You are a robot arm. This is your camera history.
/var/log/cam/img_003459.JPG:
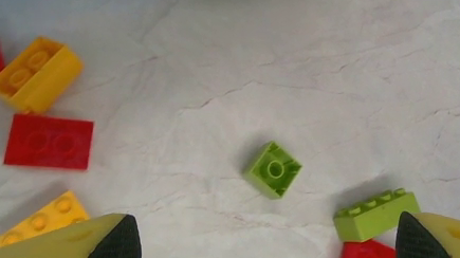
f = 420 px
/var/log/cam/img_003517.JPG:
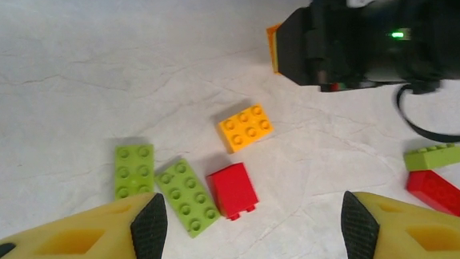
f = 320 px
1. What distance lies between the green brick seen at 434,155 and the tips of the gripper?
~34.3 centimetres.
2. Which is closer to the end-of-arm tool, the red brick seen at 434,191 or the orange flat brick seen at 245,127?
The orange flat brick.
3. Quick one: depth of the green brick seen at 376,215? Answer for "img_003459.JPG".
~32.2 centimetres.
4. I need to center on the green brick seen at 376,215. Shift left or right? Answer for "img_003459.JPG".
Right.
